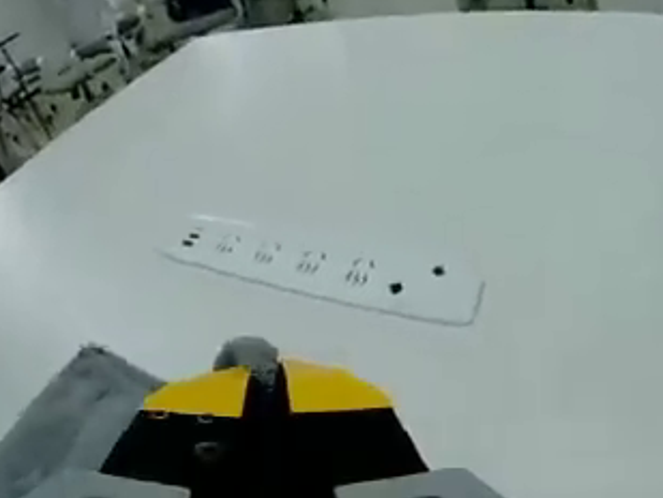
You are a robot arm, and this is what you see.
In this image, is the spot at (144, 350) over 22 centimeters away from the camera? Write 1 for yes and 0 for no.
1
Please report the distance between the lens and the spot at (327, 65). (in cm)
65.2 centimeters.
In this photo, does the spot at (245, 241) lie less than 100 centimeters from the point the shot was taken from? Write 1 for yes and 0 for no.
1
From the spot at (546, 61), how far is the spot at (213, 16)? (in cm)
214.6 centimeters.
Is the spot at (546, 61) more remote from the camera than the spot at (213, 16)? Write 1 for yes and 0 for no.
0
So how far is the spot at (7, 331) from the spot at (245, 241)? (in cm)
25.9 centimeters.
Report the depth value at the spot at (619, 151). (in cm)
36.5 centimeters.
